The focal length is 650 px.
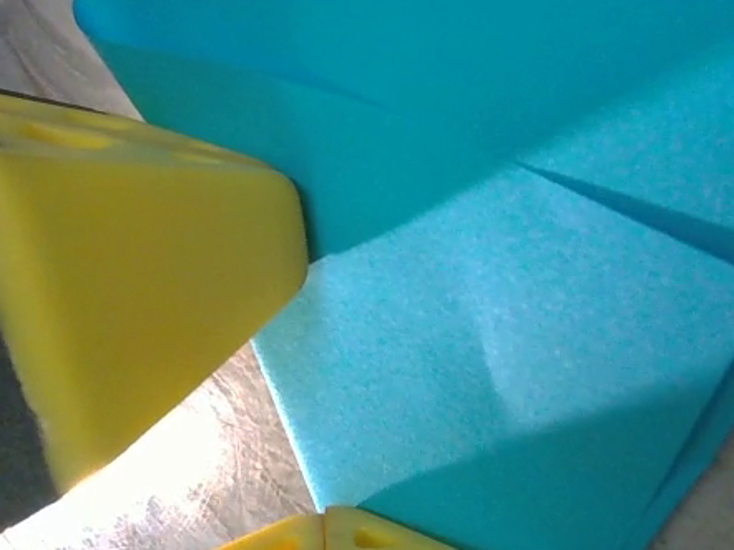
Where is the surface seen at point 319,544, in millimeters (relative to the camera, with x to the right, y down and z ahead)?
(-6, 33, 78)

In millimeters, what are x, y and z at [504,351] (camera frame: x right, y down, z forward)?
(15, 8, 70)

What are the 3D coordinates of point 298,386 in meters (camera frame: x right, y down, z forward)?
(-0.010, 0.016, 0.094)

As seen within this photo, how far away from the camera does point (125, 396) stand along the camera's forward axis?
6.4 cm

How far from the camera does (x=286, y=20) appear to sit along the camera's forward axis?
7.6 centimetres

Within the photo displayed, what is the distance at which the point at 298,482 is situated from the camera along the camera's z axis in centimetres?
10.5

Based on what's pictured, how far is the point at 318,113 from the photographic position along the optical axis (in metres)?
0.08

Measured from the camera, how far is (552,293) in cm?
6.5

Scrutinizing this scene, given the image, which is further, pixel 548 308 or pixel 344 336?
pixel 344 336

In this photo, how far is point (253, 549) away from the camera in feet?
0.25

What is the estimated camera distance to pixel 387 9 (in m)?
0.07

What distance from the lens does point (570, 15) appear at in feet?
0.19

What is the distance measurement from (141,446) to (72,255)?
9.3 centimetres

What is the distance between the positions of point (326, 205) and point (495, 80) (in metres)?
0.03

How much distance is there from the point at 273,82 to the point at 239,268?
2.4 centimetres

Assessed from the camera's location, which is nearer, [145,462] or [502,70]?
[502,70]

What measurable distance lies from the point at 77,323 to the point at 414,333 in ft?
0.12

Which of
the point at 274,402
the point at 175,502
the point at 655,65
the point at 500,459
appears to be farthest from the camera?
the point at 175,502

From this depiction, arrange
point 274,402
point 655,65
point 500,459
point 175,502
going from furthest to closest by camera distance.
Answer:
point 175,502
point 274,402
point 500,459
point 655,65

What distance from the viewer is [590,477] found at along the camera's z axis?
0.222 feet

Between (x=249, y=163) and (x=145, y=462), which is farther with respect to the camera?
(x=145, y=462)

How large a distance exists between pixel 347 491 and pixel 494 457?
0.03 meters

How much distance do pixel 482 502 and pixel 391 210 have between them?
0.04m
